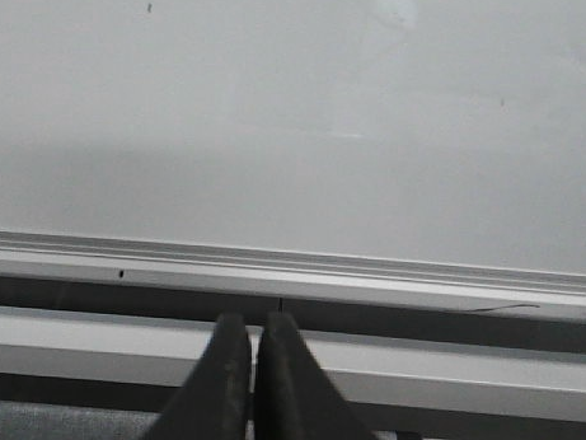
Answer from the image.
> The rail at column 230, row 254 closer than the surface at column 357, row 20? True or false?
False.
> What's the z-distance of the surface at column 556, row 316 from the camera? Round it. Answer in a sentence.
The surface at column 556, row 316 is at a depth of 0.25 m.
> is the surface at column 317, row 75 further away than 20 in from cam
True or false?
False.
